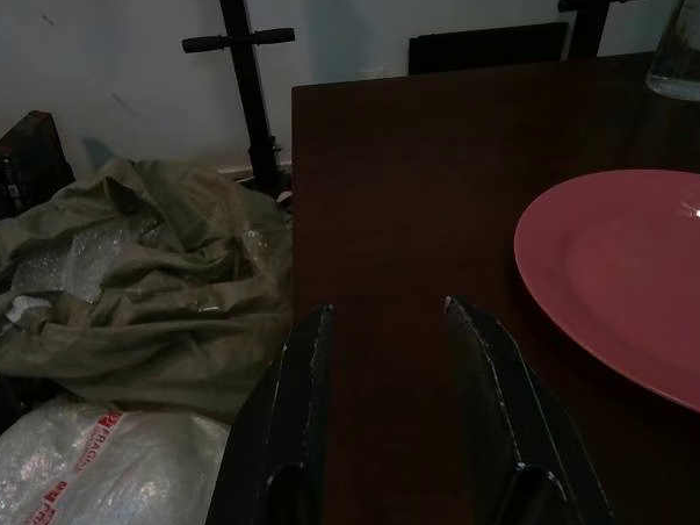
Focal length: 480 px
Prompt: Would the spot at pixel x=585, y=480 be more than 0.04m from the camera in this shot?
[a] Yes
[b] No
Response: [a] Yes

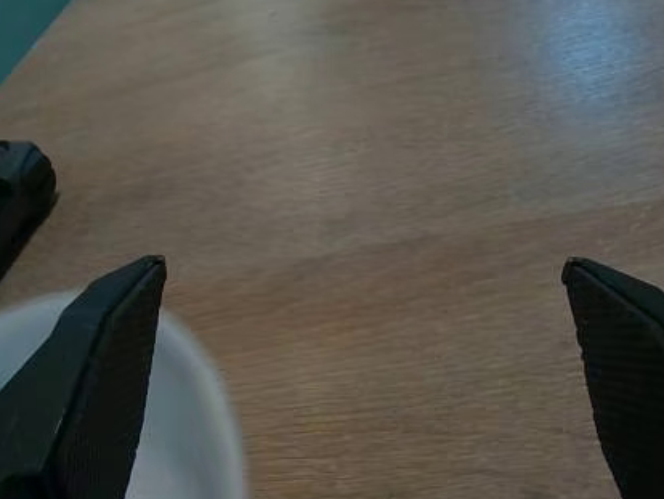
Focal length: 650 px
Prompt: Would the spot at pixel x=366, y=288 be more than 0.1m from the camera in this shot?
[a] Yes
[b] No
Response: [a] Yes

